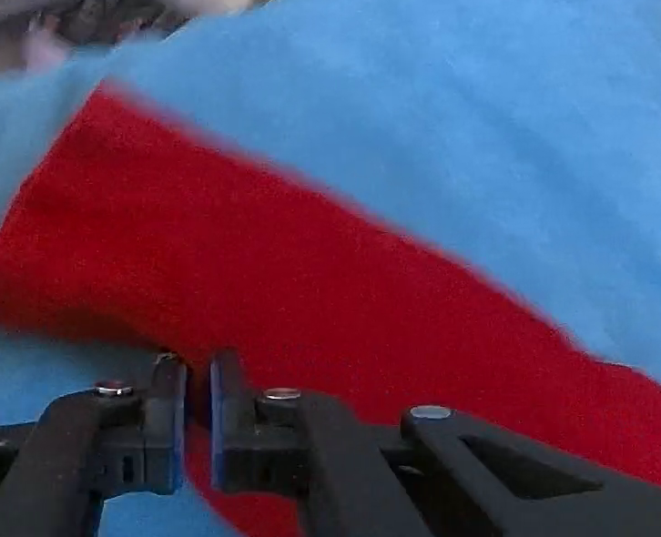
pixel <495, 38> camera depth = 34.6 cm
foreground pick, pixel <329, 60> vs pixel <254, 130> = pixel <254, 130>
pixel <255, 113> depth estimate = 25.5 cm
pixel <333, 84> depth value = 28.1 cm
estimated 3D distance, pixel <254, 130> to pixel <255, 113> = 1.0 cm
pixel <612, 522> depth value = 7.0 cm
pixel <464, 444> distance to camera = 9.4 cm
